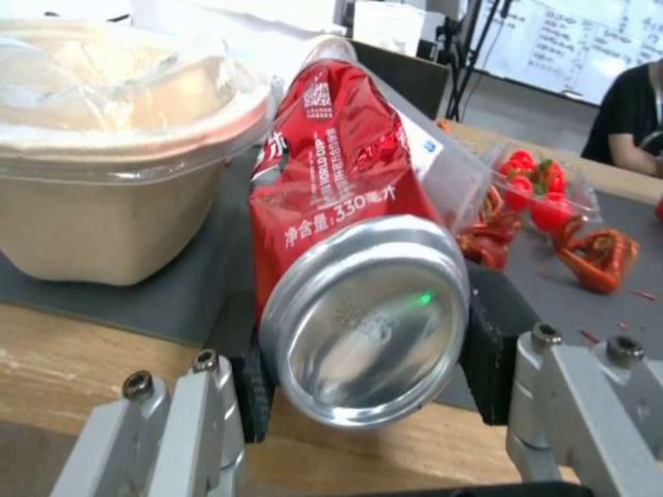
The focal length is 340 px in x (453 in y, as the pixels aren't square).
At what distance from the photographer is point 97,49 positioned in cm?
21.0

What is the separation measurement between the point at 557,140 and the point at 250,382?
130.87 inches

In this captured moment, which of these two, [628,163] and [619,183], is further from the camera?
[628,163]

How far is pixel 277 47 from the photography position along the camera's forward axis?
0.894 feet

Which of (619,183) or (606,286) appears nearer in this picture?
(606,286)

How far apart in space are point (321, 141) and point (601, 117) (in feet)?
7.818

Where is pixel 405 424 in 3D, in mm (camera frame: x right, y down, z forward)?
(30, 51, 132)

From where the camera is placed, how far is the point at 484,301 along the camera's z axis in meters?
0.097

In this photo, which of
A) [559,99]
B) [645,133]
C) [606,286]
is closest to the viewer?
[606,286]

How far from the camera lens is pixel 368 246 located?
0.272 feet

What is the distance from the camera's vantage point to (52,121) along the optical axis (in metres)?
0.097

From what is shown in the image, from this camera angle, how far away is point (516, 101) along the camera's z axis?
2.630m

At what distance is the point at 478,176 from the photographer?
190mm

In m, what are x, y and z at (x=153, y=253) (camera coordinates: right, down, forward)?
(-0.076, 0.001, 0.144)

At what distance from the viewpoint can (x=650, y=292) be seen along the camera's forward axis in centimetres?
26.6

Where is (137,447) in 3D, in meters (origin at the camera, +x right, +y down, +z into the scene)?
(-0.041, 0.031, 0.071)

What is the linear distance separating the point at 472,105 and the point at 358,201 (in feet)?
9.627

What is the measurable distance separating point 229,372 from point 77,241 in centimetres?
8.5

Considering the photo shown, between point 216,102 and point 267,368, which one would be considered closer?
point 267,368

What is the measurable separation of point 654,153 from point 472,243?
2313mm

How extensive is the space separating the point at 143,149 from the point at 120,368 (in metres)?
0.069

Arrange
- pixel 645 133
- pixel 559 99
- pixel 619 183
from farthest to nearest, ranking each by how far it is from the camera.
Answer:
pixel 559 99 > pixel 645 133 > pixel 619 183

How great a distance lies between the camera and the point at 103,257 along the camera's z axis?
132mm
